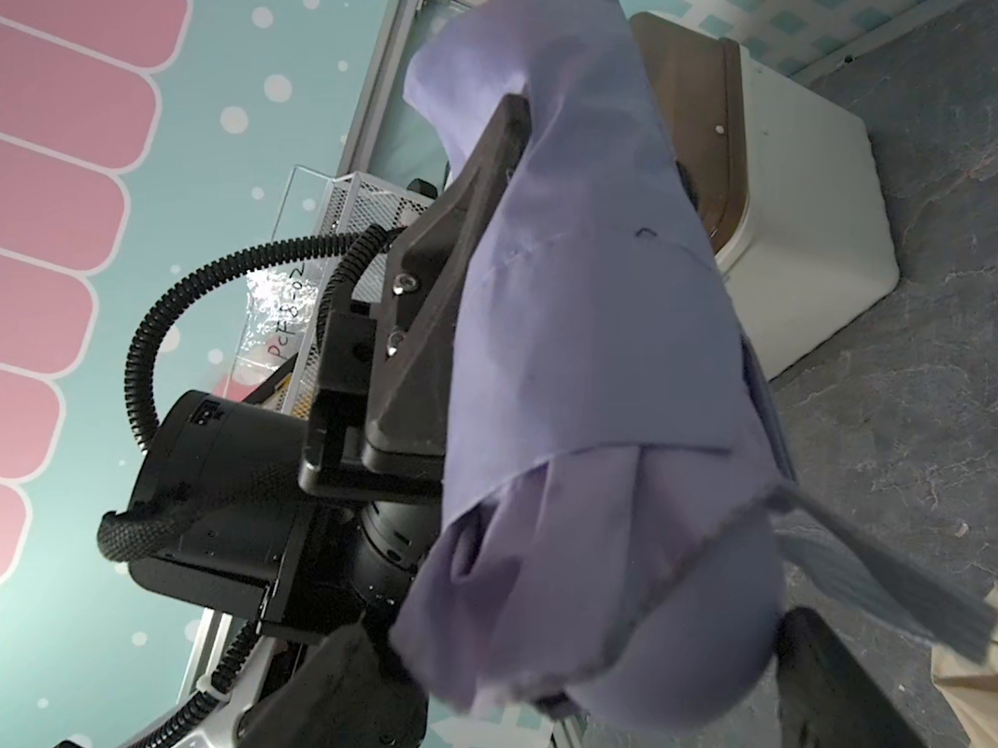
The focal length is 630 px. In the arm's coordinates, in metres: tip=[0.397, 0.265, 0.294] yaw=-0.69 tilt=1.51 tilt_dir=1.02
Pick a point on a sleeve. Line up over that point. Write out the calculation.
Sleeve: pixel (585, 317)
Going straight down, the gripper lands at: (568, 674)
Gap right in the picture ≈ 0.034 m
Gap up in the picture ≈ 0.037 m
Picture right, in the arm's axes = (cos(yaw), sin(yaw)) = (cos(-0.69), sin(-0.69)) = (0.771, -0.637)
Picture up, in the arm's axes = (-sin(yaw), cos(yaw)) = (0.637, 0.771)
Move = gap right × picture right + gap up × picture up = 0.034 × (0.771, -0.637) + 0.037 × (0.637, 0.771) = (0.050, 0.007) m
Goal = tip + move = (0.397, 0.265) + (0.050, 0.007) = (0.447, 0.272) m
Distance to move = √(0.050² + 0.007²) = 0.050 m
Already lined up (within 0.02 m)? 0.050 ≥ 0.02, so no
